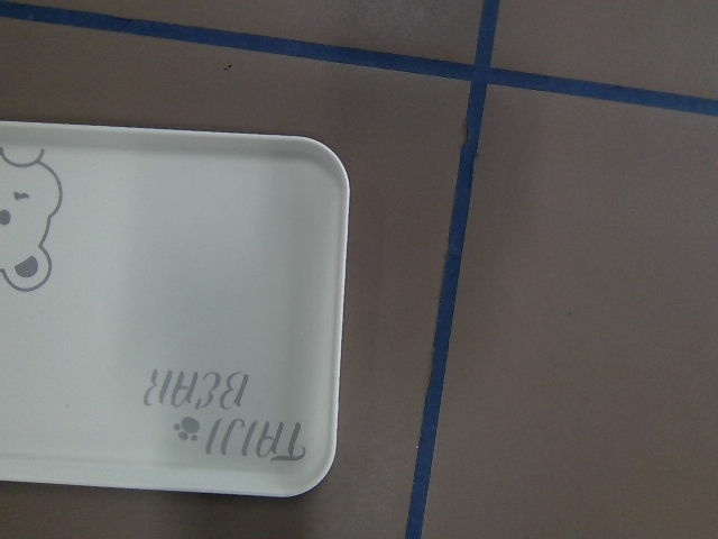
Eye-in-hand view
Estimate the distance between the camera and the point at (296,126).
331 mm

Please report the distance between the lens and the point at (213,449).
334 mm

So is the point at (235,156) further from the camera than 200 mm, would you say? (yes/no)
Yes

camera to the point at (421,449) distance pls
336 mm

